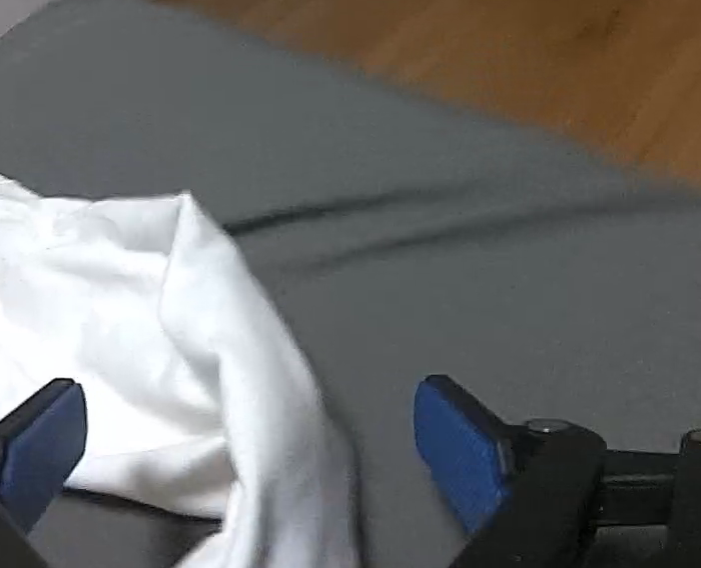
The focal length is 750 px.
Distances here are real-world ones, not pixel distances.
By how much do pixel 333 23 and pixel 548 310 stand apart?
1297 mm

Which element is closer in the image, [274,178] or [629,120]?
[274,178]

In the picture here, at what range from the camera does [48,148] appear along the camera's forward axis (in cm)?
29.8

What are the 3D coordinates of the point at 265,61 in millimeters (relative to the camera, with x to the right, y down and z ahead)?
(-31, -84, 275)

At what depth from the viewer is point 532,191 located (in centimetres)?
19.3

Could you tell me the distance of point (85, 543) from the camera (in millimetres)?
172

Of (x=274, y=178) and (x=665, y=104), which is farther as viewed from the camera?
(x=665, y=104)

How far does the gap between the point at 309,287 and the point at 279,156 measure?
0.056 meters

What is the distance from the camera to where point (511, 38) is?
3.803 feet

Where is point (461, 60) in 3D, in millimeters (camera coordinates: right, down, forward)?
(184, -355, 1162)

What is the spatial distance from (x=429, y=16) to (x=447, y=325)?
1.206 m

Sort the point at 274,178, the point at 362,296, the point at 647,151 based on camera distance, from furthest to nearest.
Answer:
the point at 647,151 > the point at 274,178 > the point at 362,296

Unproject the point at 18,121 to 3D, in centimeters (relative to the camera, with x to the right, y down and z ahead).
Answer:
(-15.6, -7.6, 32.3)

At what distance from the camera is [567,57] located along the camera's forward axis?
1.085 metres

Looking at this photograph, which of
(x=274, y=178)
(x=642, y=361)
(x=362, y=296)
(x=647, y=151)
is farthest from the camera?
(x=647, y=151)

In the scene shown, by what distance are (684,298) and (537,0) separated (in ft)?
3.873

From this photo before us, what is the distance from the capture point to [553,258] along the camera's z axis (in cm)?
17.9

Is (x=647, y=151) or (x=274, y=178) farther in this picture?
(x=647, y=151)

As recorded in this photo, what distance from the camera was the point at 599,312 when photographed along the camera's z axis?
6.54 inches

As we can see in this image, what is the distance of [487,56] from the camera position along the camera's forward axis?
3.774ft

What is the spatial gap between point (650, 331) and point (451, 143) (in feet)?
0.273

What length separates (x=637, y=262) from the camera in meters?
0.172

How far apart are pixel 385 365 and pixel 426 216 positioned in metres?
0.045
